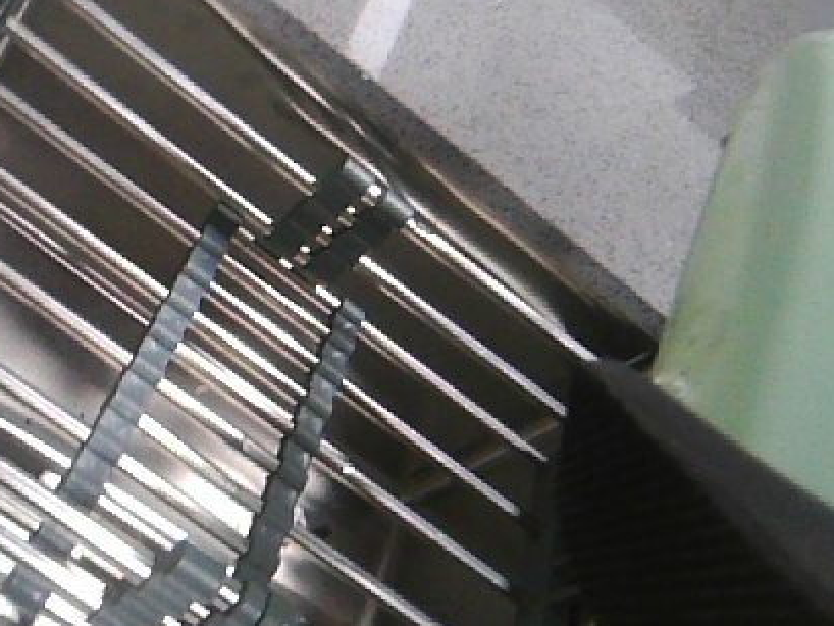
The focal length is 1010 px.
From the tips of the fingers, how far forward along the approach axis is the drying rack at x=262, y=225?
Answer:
That'd be 30.3 centimetres.
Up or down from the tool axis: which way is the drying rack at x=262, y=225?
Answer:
It's down.
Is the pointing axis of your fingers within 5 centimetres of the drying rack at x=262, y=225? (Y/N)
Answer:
N.
